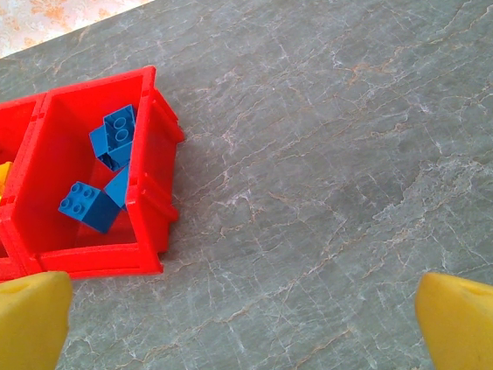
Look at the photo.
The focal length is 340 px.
Determine whether the blue brick at 87,205 is narrower than 7cm. Return a boolean.

True

Longest side of the blue brick at 87,205 — how long (cm)? Roughly is fine.

5

